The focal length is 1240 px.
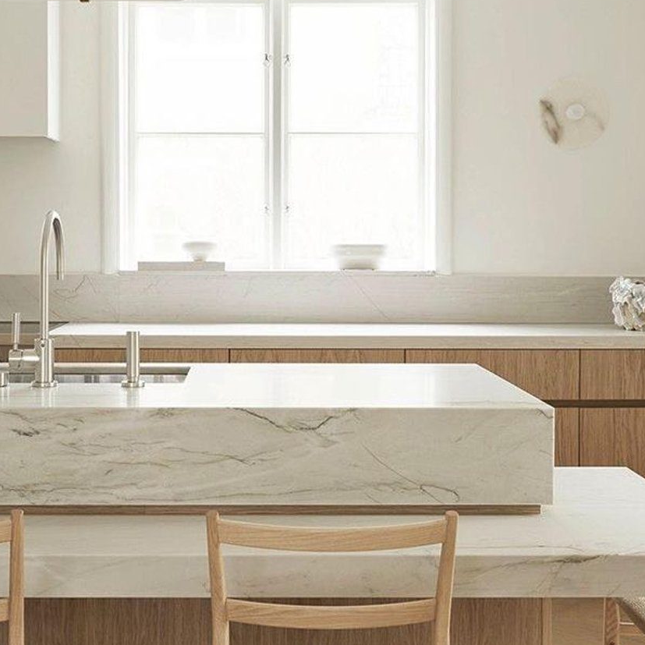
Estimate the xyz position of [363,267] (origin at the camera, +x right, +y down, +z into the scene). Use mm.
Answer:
(168, -225, 5050)

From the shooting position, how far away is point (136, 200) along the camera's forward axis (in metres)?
5.15

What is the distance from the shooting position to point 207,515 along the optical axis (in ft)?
6.63

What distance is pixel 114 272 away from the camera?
16.5ft

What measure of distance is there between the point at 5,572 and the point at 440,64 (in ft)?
10.9

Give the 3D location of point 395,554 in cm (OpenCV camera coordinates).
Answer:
(13, 42, 225)

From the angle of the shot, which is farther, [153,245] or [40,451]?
[153,245]

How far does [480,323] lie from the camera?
504 centimetres

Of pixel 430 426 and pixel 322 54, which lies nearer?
pixel 430 426

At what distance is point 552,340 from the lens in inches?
174

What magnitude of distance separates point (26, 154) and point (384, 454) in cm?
302

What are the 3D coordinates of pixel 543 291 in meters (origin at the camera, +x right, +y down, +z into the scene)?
(0.90, -0.13, 5.04)

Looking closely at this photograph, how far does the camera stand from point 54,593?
2.21 metres

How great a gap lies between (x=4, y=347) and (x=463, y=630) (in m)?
2.49

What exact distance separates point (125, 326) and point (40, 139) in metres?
0.83

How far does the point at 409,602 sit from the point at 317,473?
434 mm

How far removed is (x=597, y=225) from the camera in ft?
16.6

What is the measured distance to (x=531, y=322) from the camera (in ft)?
16.6

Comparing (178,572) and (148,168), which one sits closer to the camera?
(178,572)

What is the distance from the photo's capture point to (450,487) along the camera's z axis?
8.08 ft

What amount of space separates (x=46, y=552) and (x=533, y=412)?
0.96 meters
